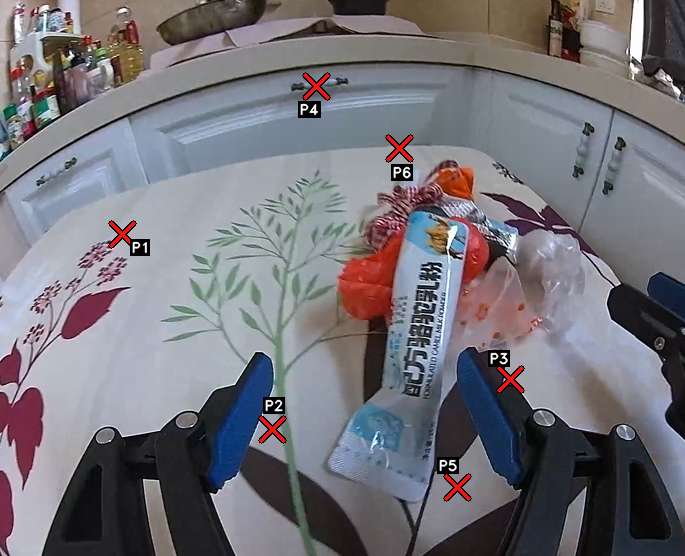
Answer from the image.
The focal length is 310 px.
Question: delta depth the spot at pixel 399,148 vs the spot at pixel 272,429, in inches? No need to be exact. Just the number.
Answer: 11

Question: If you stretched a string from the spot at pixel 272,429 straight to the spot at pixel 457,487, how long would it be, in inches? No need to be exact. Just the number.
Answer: 4

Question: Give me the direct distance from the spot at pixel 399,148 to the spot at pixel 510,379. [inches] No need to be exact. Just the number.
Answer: 14

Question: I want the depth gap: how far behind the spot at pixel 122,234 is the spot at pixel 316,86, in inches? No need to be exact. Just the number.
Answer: 9

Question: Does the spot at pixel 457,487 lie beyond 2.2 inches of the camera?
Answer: yes

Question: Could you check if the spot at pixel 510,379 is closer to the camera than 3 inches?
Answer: no

